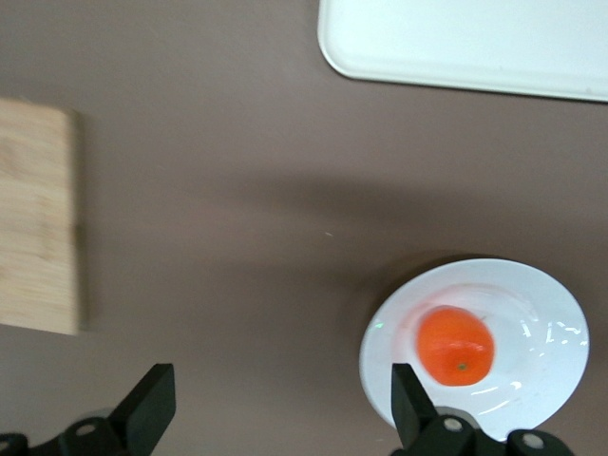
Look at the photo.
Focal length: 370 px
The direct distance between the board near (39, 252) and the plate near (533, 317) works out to 509 mm.
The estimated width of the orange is 72 mm.
